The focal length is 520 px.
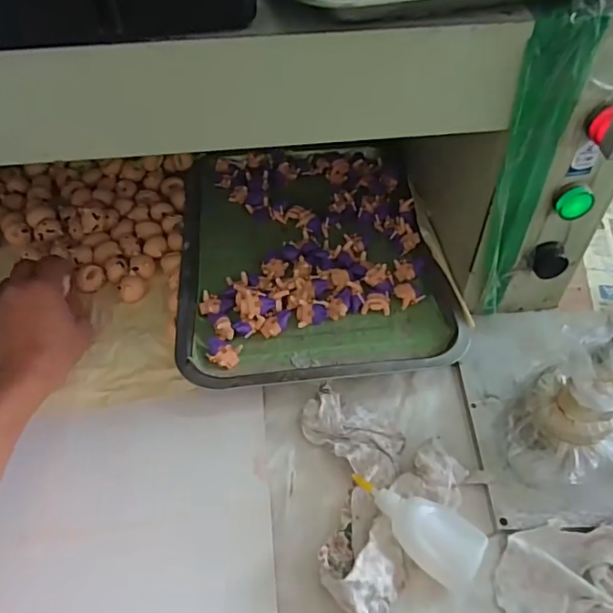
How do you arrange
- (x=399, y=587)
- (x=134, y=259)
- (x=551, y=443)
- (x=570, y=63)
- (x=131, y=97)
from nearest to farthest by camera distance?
1. (x=570, y=63)
2. (x=399, y=587)
3. (x=551, y=443)
4. (x=134, y=259)
5. (x=131, y=97)

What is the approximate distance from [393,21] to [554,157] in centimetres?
15.9

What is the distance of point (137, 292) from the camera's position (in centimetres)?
52.9

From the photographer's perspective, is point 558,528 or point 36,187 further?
point 36,187

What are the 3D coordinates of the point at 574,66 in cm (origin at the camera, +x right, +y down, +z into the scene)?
(16.8, -15.0, 32.6)

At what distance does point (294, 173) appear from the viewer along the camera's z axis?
0.64 meters

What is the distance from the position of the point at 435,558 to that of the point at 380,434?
105 mm

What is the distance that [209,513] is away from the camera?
15.95 inches

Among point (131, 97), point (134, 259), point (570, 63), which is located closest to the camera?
point (570, 63)

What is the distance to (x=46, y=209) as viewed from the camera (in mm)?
593

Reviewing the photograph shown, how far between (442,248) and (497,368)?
137 mm

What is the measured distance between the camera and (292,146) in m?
0.67

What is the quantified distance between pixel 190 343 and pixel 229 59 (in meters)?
0.35

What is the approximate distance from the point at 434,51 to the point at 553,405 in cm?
40.7

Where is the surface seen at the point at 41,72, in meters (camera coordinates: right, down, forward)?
(-0.267, -0.236, 0.531)

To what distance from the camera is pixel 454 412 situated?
0.45 metres

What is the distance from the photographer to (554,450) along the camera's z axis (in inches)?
15.78

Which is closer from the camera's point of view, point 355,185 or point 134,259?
point 134,259

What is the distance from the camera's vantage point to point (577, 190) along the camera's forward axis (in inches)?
15.69

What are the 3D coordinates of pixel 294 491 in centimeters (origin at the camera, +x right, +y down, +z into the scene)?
(-0.9, 14.5, 41.1)

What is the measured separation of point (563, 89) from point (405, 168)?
0.29m

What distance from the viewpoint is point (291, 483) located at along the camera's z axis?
1.363ft

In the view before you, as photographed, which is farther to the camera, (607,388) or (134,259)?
(134,259)
